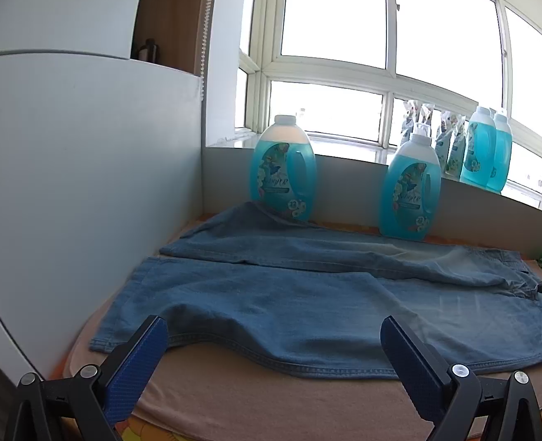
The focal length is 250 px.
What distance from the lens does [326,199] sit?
0.66m

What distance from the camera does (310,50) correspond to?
114.4 centimetres

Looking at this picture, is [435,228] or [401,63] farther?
[401,63]

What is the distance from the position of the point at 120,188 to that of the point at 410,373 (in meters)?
0.42

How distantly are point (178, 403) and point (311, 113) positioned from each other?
1.38 meters

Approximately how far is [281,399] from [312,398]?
1.22 inches

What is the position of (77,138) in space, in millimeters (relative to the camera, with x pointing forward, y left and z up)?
(240, 244, 110)

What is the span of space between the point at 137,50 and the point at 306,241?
0.64m

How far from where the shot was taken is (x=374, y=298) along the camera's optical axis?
346 mm

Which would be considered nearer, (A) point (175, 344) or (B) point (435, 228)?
(A) point (175, 344)

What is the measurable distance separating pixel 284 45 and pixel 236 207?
3.688 ft

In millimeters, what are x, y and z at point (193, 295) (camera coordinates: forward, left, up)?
(318, 104, -99)

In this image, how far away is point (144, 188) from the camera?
0.42 meters

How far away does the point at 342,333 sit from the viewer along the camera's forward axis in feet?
0.93

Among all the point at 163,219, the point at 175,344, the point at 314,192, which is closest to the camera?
the point at 175,344

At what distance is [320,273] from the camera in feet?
1.36

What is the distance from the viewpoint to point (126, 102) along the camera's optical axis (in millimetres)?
323

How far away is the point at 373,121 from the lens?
124.3 centimetres

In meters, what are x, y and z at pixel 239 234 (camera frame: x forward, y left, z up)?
(0.523, 0.065, -0.028)

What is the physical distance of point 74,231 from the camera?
0.26 meters

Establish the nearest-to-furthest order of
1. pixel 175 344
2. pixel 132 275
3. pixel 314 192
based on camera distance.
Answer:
pixel 175 344
pixel 132 275
pixel 314 192

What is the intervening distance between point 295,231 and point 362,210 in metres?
0.21

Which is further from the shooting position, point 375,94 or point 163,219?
point 375,94
